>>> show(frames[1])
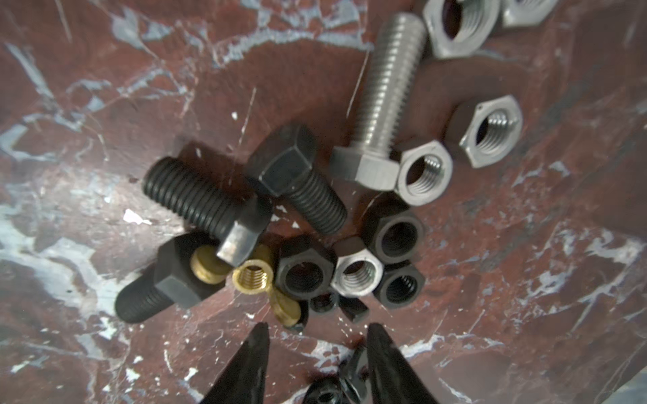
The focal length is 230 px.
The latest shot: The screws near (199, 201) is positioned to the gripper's left.
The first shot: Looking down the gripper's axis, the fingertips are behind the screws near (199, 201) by 6mm.
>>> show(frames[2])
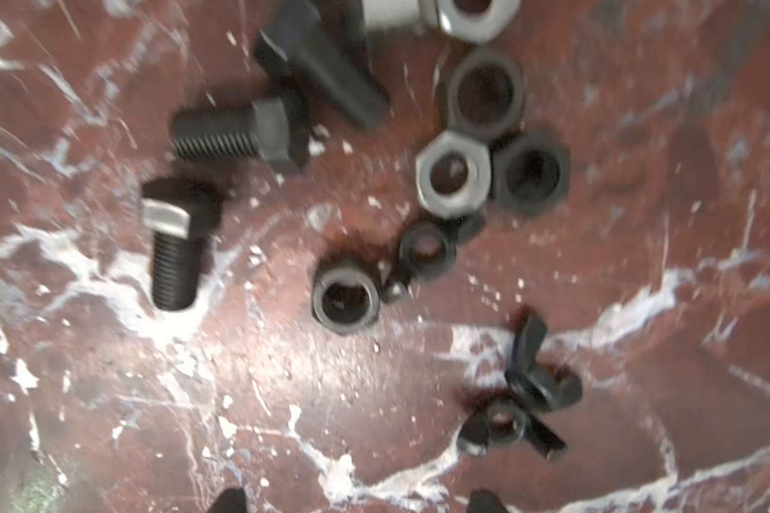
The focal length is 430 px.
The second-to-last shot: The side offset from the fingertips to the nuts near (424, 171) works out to 48mm to the right.
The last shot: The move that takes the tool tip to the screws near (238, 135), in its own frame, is 32mm to the left, 61mm up and 69mm forward.
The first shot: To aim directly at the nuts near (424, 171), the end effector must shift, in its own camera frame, up.
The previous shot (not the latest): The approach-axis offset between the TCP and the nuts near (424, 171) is 30mm.
